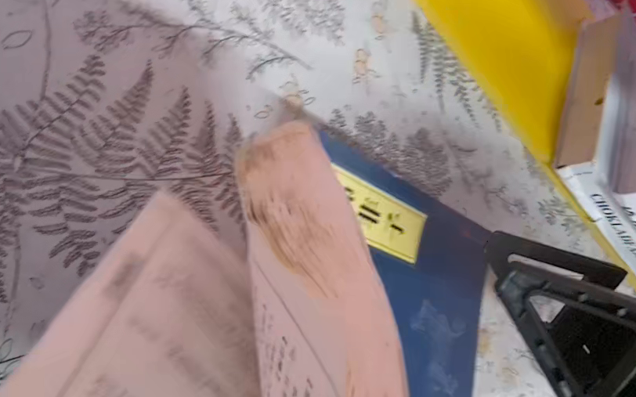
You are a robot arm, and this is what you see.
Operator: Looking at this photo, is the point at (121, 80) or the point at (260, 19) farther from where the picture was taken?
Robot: The point at (260, 19) is more distant.
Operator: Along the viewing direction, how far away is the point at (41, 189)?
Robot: Depth: 8in.
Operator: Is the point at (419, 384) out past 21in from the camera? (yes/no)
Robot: no
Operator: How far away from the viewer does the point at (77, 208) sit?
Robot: Its depth is about 9in.
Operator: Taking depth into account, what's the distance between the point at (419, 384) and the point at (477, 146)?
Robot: It comes to 7in.
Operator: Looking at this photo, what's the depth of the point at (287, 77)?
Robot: Somewhere near 12in.
